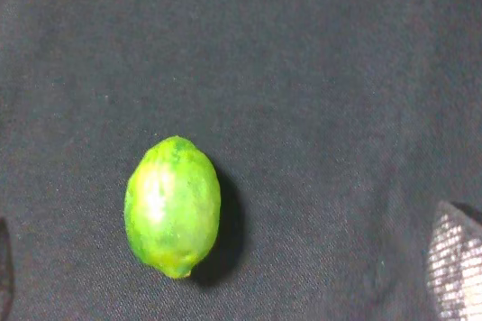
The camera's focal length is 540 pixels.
Input: Does the green fruit measure less than 99 mm from side to side? Return a boolean.
Output: True
Input: So how long's the green fruit?
Output: 90 mm.
Input: Quick one: depth of the green fruit?
Output: 337 mm.
